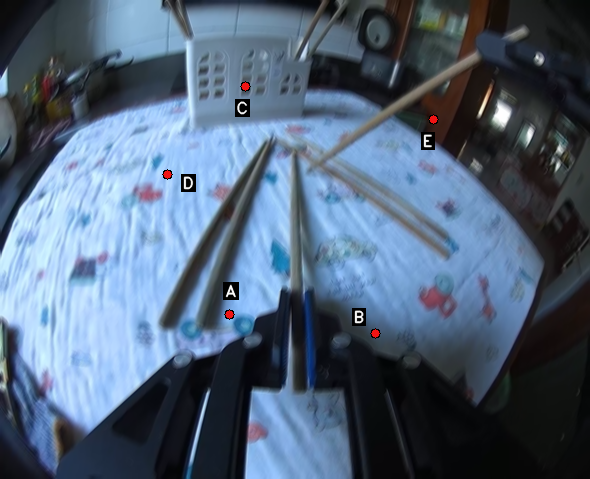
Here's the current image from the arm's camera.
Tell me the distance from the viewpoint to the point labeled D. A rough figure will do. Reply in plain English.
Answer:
It's 0.21 metres away.
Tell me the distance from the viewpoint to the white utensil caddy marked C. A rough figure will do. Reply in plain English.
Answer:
0.27 metres, roughly.
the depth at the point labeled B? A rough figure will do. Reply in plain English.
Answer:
That's 0.13 metres.
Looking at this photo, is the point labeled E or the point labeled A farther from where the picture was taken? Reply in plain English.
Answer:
The farther one is the point labeled E.
